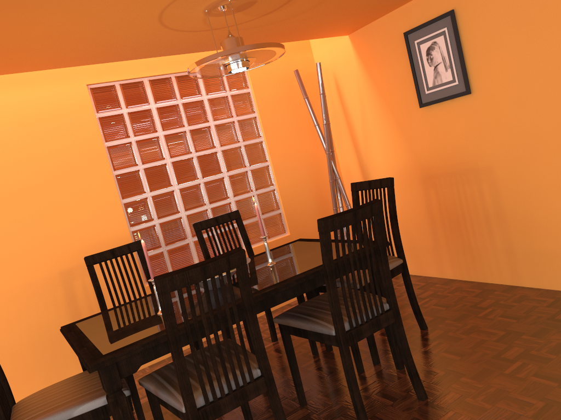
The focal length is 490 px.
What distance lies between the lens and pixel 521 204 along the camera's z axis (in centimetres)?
258

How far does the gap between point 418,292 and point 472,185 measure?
74cm

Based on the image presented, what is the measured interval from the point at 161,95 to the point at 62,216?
958mm

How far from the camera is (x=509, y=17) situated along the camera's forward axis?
237cm

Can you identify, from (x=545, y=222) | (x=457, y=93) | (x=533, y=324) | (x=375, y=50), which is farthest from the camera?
(x=375, y=50)

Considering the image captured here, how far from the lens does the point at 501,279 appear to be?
2.81 meters

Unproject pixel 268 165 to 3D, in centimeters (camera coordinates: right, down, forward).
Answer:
(-8, -32, 345)

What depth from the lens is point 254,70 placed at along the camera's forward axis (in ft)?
11.2

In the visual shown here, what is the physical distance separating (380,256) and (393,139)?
1.60 meters

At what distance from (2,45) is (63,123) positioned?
90 centimetres

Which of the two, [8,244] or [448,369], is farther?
[8,244]

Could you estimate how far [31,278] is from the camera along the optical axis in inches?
104

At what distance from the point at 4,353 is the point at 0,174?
0.95m

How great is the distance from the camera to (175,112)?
312 cm

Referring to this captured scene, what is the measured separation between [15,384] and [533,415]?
247 cm

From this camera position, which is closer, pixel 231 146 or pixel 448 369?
pixel 448 369

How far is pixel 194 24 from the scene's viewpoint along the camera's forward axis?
2229 millimetres

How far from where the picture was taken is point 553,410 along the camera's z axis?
161 centimetres

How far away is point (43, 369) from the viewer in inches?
105

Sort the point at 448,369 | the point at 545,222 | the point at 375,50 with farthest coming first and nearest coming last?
the point at 375,50 → the point at 545,222 → the point at 448,369

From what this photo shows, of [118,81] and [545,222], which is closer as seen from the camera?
[545,222]

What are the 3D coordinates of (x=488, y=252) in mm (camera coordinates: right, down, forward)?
(1216, 248, 2834)

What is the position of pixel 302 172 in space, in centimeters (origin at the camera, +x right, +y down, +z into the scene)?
(16, -28, 358)
